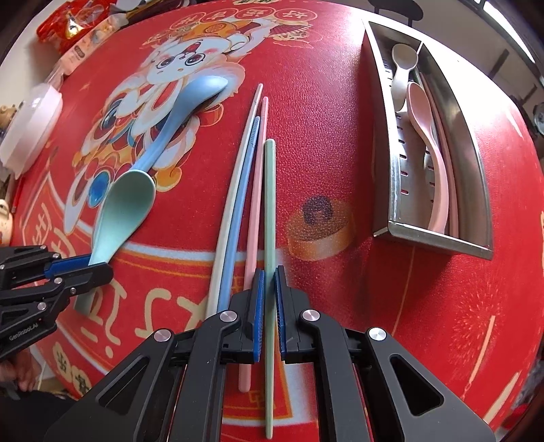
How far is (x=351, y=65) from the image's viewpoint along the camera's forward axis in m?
0.169

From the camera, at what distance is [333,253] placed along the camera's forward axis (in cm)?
12.9

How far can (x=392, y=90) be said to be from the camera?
140mm

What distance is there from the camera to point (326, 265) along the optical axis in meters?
0.127

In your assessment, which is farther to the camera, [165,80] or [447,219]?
[165,80]

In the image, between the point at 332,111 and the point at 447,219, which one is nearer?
the point at 447,219

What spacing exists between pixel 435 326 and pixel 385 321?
0.166 ft

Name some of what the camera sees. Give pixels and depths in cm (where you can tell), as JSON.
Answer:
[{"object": "pink spoon", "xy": [428, 135], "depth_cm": 12.6}, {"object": "white lidded bowl", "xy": [30, 129]}, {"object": "green chopstick", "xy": [270, 203], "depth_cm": 13.7}, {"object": "metal utensil tray", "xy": [394, 143], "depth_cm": 9.9}, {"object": "pale spoon", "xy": [402, 64]}]

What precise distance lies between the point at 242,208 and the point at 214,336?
0.088 meters

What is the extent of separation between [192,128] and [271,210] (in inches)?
4.08

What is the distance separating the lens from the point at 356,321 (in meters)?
0.117

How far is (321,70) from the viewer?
168mm

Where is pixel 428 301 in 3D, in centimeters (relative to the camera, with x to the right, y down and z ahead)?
(11.8, 5.5, 11.4)

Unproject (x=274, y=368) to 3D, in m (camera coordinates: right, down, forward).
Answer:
(0.004, 0.093, 0.114)

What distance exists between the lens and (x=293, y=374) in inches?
4.43

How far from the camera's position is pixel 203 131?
0.159 meters

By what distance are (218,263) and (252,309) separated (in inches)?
2.02

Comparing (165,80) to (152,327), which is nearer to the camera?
(152,327)
